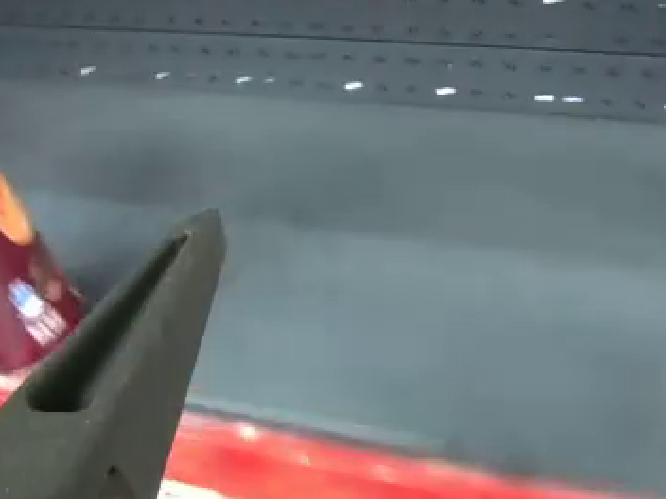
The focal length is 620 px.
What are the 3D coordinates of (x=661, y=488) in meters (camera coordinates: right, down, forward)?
(0.134, 0.098, 0.239)

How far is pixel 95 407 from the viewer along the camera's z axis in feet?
0.266

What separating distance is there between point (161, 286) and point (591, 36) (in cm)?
40.4

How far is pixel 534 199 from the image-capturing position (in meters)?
0.390

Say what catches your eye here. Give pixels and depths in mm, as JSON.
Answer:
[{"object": "grey shelf", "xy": [434, 329], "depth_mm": 320}]

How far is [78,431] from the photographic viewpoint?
78mm

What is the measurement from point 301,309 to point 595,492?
6.78 inches

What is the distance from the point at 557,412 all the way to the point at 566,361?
0.101 ft

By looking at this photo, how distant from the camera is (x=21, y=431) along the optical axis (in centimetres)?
7.8

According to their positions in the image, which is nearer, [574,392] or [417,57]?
[574,392]

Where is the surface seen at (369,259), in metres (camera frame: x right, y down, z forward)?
(0.023, 0.006, 0.366)

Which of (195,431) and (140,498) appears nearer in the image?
(140,498)

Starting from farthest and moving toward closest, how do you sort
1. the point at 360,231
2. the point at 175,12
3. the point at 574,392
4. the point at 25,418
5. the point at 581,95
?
the point at 175,12
the point at 581,95
the point at 360,231
the point at 574,392
the point at 25,418

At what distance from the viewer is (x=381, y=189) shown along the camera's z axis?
0.418 meters

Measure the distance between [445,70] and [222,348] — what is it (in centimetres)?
27.4

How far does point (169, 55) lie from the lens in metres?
0.550

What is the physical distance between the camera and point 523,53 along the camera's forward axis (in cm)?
44.1

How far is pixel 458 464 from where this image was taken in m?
0.261
